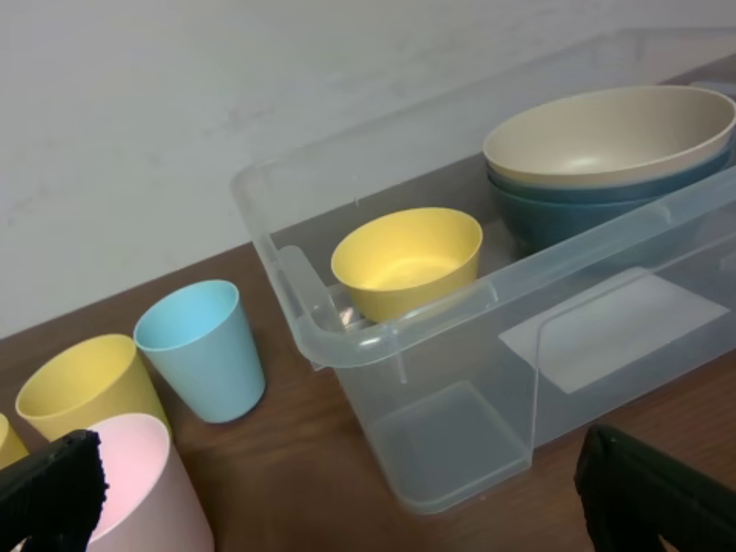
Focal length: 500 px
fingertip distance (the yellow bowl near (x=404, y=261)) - 0.361 m
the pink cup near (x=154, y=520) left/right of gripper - Left
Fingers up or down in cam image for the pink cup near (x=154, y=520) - Down
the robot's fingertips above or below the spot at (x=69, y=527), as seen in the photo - Above
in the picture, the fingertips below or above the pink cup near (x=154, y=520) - Above
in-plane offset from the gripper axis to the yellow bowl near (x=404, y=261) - 0.066 m to the right, 0.112 m down
